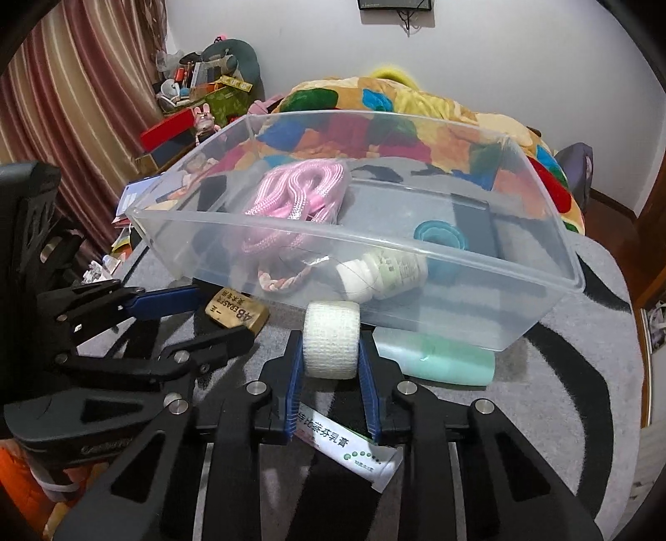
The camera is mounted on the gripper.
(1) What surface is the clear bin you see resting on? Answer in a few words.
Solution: A grey fabric with black stripes
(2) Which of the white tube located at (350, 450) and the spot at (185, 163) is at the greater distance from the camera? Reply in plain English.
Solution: It would be the spot at (185, 163).
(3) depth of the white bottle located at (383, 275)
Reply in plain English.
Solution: It's about 10.3 cm away.
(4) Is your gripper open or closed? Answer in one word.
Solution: Closed
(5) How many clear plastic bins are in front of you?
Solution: There is one clear plastic bin.
